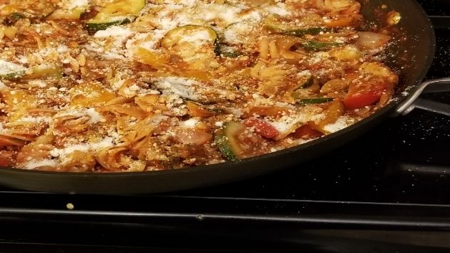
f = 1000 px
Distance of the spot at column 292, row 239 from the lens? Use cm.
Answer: 47.7 cm.
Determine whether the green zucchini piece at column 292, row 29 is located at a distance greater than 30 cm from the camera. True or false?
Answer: True.
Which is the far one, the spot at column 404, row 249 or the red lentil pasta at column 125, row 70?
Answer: The red lentil pasta at column 125, row 70.
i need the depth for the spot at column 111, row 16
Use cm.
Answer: 64.5 cm.
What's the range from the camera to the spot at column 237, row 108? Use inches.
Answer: 21.5 in.
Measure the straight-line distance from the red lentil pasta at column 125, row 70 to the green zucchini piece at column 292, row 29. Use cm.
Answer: 10.9 cm.
